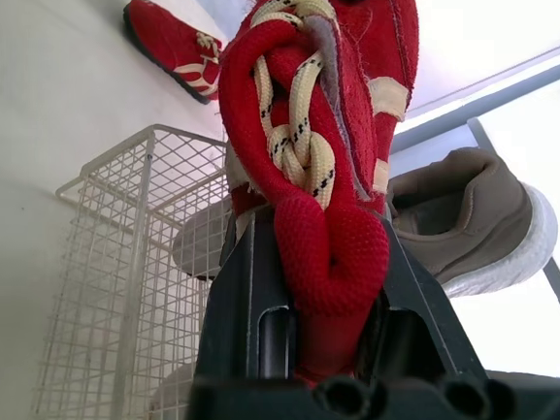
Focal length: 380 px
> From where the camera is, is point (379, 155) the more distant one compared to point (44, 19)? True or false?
False
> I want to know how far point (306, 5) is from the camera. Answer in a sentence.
I'd say 3.2 in.
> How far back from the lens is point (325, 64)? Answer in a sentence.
It's roughly 3.1 in from the lens.
